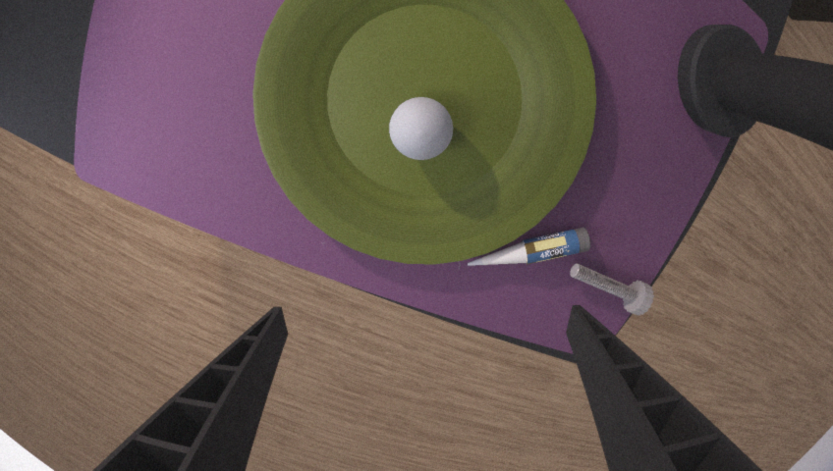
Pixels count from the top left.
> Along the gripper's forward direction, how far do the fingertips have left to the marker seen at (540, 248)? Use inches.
Approx. 5.4 in.
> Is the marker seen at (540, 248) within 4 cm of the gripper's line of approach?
No.
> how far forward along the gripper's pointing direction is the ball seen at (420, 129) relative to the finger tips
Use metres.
Approx. 0.114 m.
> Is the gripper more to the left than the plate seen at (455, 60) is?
Yes.
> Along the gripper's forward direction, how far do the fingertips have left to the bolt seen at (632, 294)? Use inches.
Approx. 5.3 in.
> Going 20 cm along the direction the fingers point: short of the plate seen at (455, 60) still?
No.
